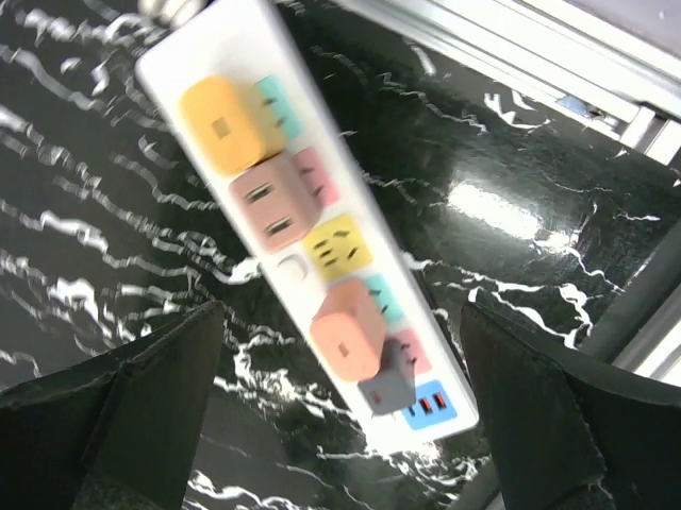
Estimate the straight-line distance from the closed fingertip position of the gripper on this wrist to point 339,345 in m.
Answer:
0.076

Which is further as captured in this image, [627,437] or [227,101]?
[227,101]

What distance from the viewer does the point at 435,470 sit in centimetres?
33.9

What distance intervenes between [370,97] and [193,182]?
128 mm

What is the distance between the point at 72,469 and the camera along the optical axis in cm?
6.8

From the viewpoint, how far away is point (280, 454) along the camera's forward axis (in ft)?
1.153

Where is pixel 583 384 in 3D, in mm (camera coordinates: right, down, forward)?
(45, 23, 77)

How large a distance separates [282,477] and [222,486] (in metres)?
0.059

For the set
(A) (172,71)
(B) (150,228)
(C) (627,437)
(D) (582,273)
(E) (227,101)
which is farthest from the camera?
(B) (150,228)

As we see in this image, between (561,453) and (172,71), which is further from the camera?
(172,71)

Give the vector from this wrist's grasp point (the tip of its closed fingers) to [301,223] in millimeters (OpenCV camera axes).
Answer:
(-19, -36, 49)

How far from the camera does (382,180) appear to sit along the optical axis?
10.31 inches

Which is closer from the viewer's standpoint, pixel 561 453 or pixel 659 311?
pixel 561 453

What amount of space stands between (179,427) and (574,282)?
0.833 ft

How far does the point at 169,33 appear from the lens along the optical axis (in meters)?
0.245

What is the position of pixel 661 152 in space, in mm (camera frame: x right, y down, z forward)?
(183, -62, 238)

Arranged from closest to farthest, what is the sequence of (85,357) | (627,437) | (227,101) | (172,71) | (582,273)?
(627,437)
(227,101)
(172,71)
(582,273)
(85,357)

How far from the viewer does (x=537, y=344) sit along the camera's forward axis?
0.103 meters

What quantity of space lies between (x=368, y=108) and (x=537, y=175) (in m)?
0.110

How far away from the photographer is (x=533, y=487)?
93 millimetres

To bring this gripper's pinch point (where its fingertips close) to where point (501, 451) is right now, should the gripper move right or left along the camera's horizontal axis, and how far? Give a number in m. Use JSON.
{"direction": "right", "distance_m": 0.044}

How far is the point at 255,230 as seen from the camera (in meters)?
0.201

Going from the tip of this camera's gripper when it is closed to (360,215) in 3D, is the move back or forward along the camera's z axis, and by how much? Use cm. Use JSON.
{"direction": "forward", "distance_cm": 9.1}

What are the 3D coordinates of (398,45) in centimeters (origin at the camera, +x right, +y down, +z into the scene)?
(3.0, -12.2, 23.5)

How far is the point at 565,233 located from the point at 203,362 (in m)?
0.230

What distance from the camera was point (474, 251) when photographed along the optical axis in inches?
10.68

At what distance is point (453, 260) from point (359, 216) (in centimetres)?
7.7
